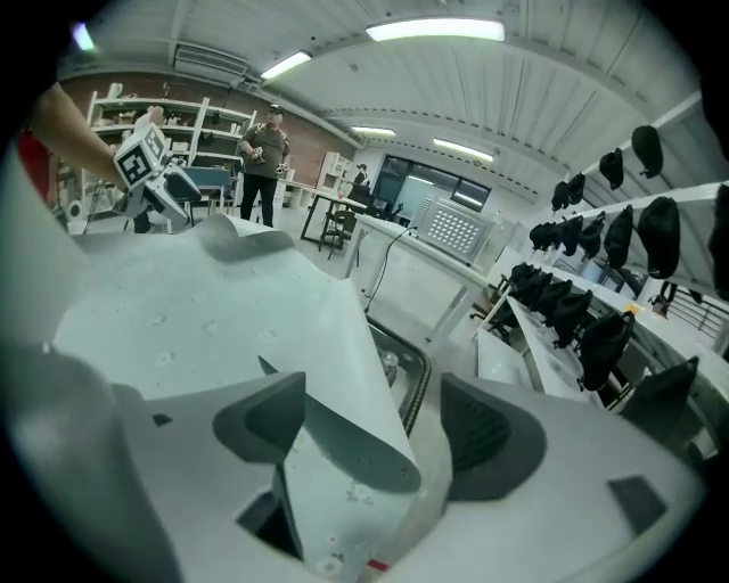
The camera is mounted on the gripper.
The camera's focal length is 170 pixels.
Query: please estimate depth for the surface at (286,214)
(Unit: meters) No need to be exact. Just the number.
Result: 3.5
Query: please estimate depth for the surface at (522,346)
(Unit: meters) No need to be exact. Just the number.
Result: 1.6
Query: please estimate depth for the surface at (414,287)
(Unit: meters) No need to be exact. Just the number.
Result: 2.4
